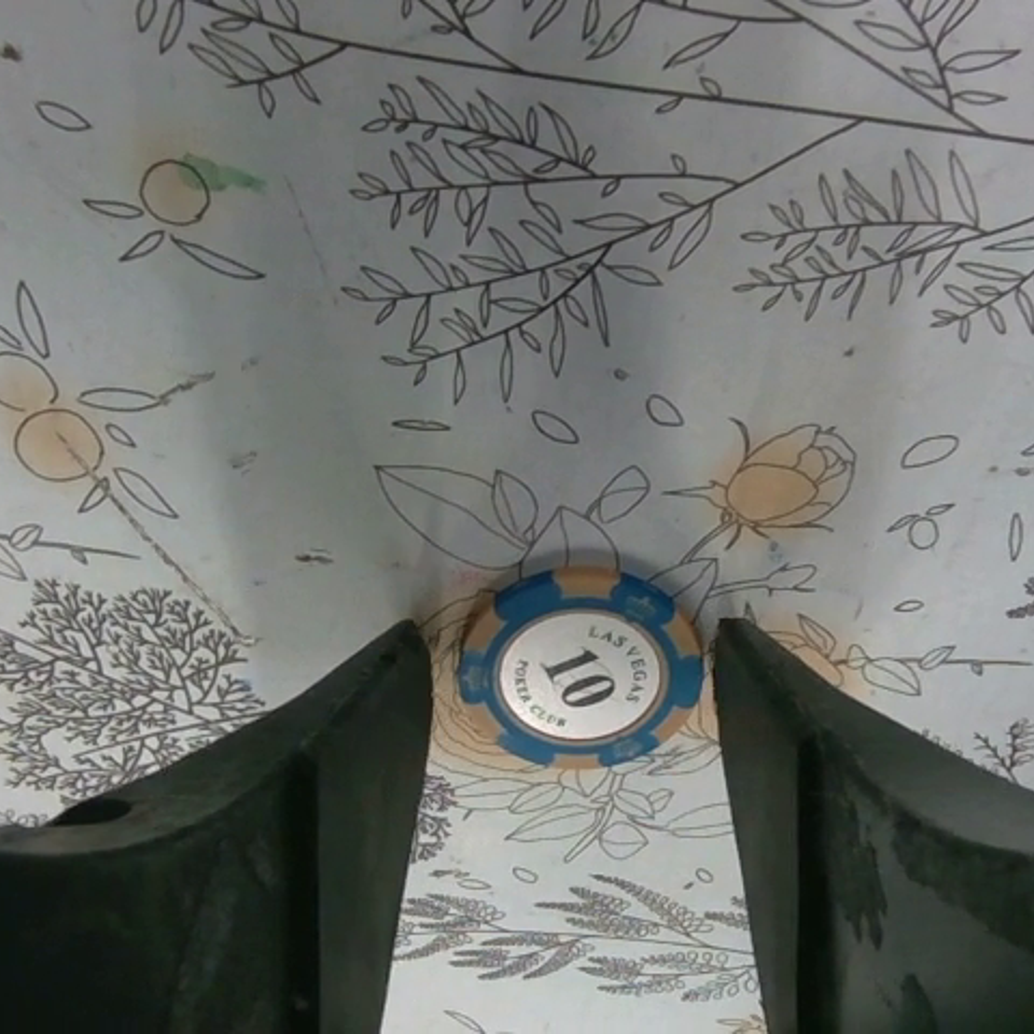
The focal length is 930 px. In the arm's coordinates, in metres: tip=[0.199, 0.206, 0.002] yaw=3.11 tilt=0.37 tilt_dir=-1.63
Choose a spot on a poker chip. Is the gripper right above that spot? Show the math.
Poker chip: at (578, 677)
Where the gripper would land: (572, 642)
Error right in the image ≈ 0.000 m
Error up in the image ≈ -0.006 m
Image right, in the arm's axes = (cos(yaw), sin(yaw)) = (cos(3.11), sin(3.11)) = (-1.000, 0.032)
Image up, in the arm's axes = (-sin(yaw), cos(yaw)) = (-0.032, -1.000)
Move = error right × image right + error up × image up = 0.000 × (-1.000, 0.032) + (-0.006) × (-0.032, -1.000) = (0.000, 0.006) m
Goal = tip + move = (0.199, 0.206) + (0.000, 0.006) = (0.199, 0.212) m
Distance to move = √(0.000² + 0.006²) = 0.006 m
Lined up (within 0.02 m)? 0.006 < 0.02, so yes
